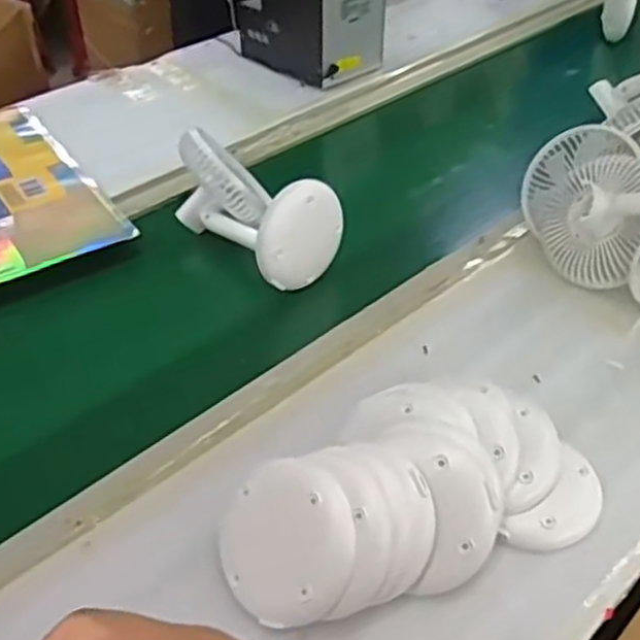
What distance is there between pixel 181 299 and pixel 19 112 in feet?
1.333

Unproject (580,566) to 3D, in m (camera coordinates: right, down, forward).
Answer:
(0.191, 0.181, 0.542)

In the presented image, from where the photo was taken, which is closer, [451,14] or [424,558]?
[424,558]

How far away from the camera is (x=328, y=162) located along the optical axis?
1.141 meters

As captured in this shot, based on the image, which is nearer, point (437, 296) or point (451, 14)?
point (437, 296)

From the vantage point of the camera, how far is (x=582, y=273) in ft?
2.564

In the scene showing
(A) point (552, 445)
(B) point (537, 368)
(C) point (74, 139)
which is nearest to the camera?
(A) point (552, 445)

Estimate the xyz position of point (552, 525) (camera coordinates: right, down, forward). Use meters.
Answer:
(0.174, 0.153, 0.554)

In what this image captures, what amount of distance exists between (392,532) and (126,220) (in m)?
0.517

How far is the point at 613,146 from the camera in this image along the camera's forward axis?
804 millimetres

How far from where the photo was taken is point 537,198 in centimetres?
84.4

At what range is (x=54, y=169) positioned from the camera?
950 millimetres

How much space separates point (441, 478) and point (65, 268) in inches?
20.27

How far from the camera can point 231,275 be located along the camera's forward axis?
87.8 cm

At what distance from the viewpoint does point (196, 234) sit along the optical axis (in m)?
0.868

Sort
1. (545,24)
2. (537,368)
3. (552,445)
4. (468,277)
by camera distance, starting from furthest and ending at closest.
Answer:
(545,24), (468,277), (537,368), (552,445)

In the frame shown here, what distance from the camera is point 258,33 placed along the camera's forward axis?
3.793 ft

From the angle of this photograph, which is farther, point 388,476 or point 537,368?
point 537,368

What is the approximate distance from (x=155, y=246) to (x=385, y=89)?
1.490 ft

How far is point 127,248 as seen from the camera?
855 mm

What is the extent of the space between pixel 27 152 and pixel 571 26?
3.163 feet

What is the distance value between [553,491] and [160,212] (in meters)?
0.524

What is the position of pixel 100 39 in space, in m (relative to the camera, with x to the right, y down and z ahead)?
(-0.577, -0.736, 2.075)
